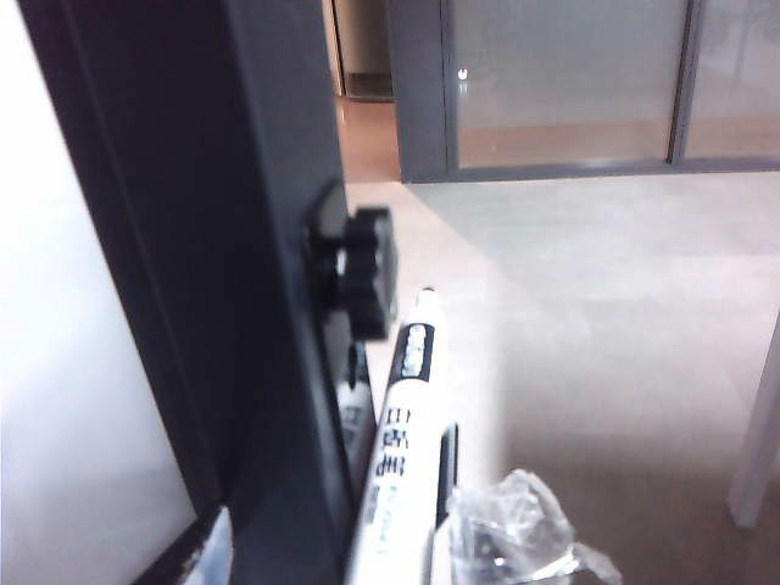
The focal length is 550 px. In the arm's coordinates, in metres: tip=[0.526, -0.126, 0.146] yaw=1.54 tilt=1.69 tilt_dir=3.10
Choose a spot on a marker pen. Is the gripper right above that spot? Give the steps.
Marker pen: at (396, 451)
Where the gripper would land: (345, 506)
Offset right in the picture ≈ 0.008 m
Offset up in the picture ≈ 0.018 m
Picture right, in the arm's axes = (cos(yaw), sin(yaw)) = (cos(1.54), sin(1.54)) = (0.031, 1.000)
Picture up, in the arm's axes = (-sin(yaw), cos(yaw)) = (-1.000, 0.031)
Move = offset right × picture right + offset up × picture up = 0.008 × (0.031, 1.000) + 0.018 × (-1.000, 0.031) = (-0.018, 0.009) m
New position = tip + move = (0.526, -0.126) + (-0.018, 0.009) = (0.508, -0.117) m
Length of the move = √((-0.018)² + 0.009²) = 0.02012 m
Lined up (within 0.02 m)? 0.02012 ≥ 0.02, so no
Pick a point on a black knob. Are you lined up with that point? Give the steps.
Black knob: at (366, 273)
Where the gripper would land: (345, 506)
Offset right in the picture ≈ 0.007 m
Offset up in the picture ≈ 0.007 m
Picture right, in the arm's axes = (cos(yaw), sin(yaw)) = (cos(1.54), sin(1.54)) = (0.031, 1.000)
Picture up, in the arm's axes = (-sin(yaw), cos(yaw)) = (-1.000, 0.031)
Move = offset right × picture right + offset up × picture up = 0.007 × (0.031, 1.000) + 0.007 × (-1.000, 0.031) = (-0.007, 0.007) m
New position = tip + move = (0.526, -0.126) + (-0.007, 0.007) = (0.519, -0.119) m
Length of the move = √((-0.007)² + 0.007²) = 0.010 m
Lined up (within 0.02 m)? 0.010 < 0.02, so yes
